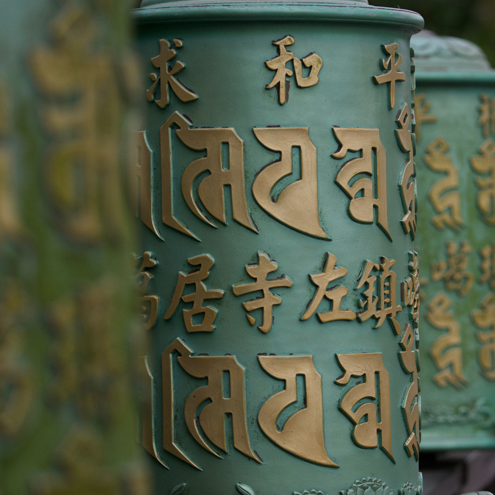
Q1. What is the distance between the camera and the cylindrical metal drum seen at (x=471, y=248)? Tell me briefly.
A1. 2.83 m.

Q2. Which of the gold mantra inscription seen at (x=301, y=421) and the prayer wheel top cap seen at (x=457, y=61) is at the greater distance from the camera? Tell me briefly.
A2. The prayer wheel top cap is the farther one.

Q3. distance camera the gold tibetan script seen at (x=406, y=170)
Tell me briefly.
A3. 2.16 m.

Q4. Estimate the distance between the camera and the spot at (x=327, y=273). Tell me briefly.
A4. 2.07 m.

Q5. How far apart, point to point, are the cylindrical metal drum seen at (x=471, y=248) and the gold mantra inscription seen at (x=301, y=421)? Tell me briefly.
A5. Around 0.82 m.

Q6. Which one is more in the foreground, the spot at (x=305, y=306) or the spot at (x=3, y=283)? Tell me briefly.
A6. Pretty sure it's the spot at (x=3, y=283).

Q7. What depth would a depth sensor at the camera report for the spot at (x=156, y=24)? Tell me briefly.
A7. It's 2.07 m away.

